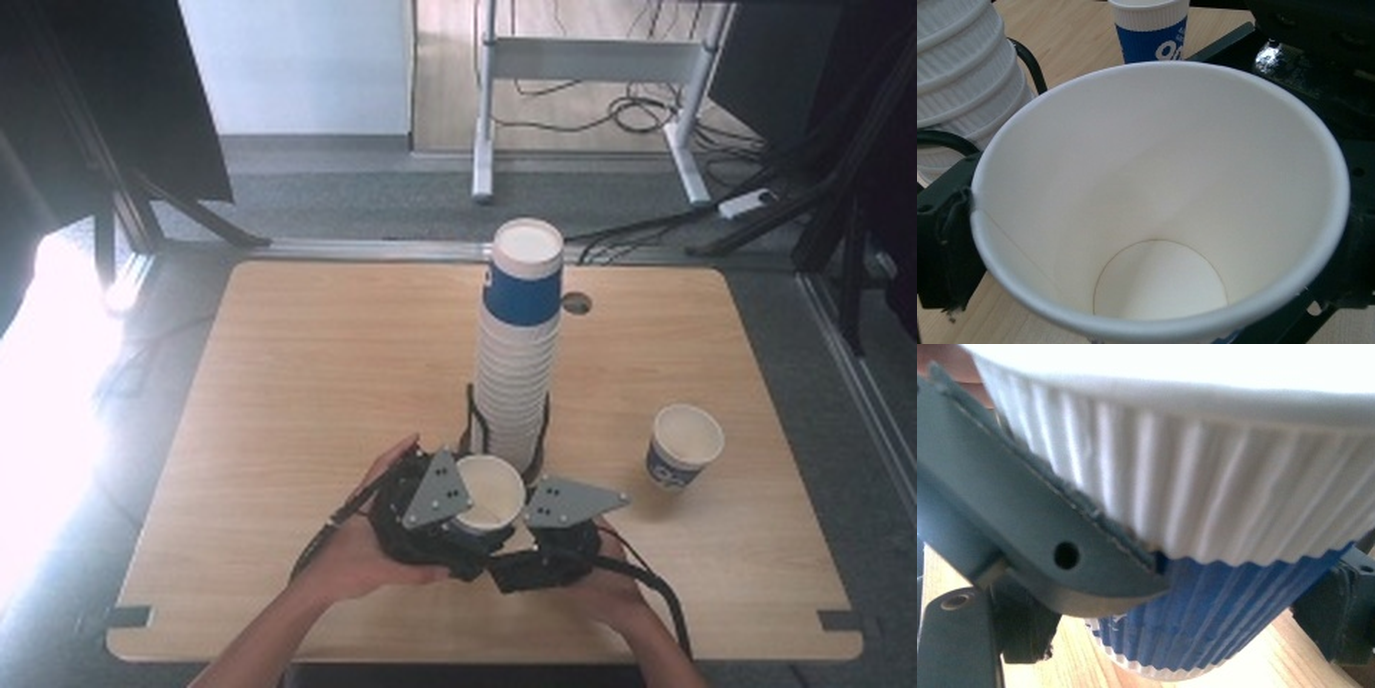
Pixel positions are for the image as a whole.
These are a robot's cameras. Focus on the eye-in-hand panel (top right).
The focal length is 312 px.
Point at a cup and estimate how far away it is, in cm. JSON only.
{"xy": [1160, 199], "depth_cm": 13.0}
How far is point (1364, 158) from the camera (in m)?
0.077
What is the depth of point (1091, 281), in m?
0.129
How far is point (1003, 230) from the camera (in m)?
0.081
